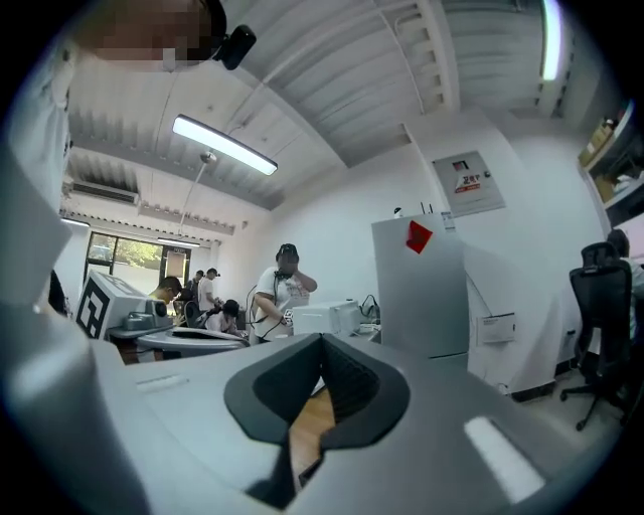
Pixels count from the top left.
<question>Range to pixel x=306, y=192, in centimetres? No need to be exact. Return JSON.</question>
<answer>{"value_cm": 234}</answer>
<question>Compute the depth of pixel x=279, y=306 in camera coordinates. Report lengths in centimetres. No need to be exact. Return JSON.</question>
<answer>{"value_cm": 120}</answer>
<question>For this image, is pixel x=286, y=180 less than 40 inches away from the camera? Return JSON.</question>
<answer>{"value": false}</answer>
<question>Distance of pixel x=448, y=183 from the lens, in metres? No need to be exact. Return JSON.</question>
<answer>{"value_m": 1.01}</answer>
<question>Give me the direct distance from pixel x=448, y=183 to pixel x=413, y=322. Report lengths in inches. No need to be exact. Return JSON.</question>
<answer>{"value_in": 46}</answer>
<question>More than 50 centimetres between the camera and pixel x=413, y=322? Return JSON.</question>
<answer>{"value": true}</answer>
